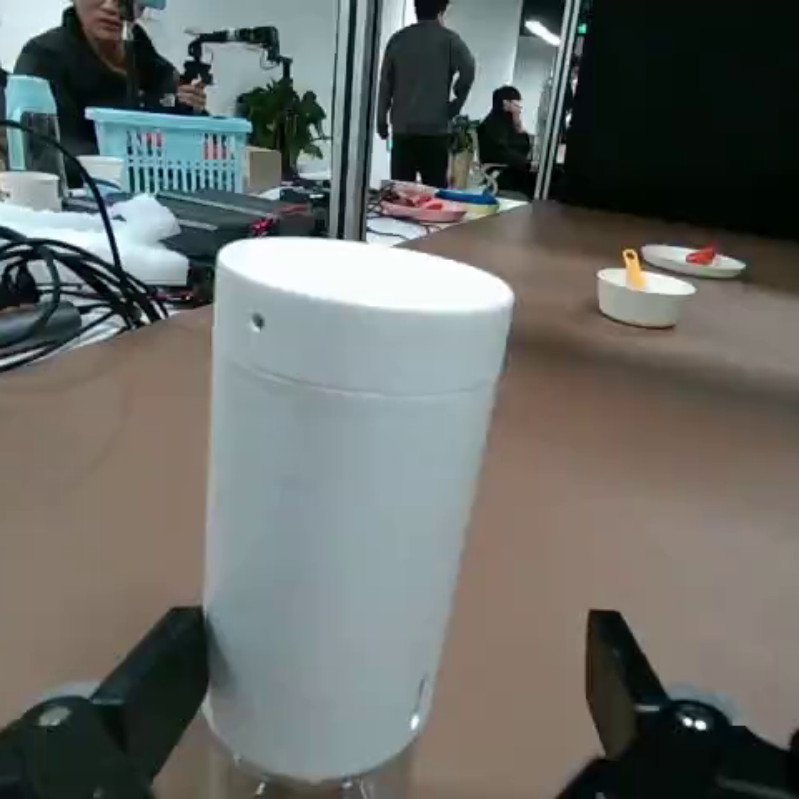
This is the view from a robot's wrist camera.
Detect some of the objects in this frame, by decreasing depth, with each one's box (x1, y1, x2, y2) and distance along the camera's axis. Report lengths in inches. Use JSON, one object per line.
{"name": "cardboard box", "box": [243, 146, 281, 195], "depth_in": 56.6}
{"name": "pink plate", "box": [381, 200, 468, 223], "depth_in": 54.4}
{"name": "white plate", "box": [641, 245, 746, 280], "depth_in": 46.4}
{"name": "red strawberry", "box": [686, 245, 717, 266], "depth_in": 45.9}
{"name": "blue plastic basket", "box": [87, 108, 251, 193], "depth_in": 45.2}
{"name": "white paper cup", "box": [78, 155, 125, 186], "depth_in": 41.5}
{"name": "blue water bottle", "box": [5, 75, 67, 188], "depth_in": 37.9}
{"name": "orange spoon", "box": [623, 248, 648, 291], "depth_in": 32.6}
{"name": "white bowl", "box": [598, 268, 696, 328], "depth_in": 29.7}
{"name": "white cylindrical bottle", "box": [205, 238, 513, 782], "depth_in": 4.4}

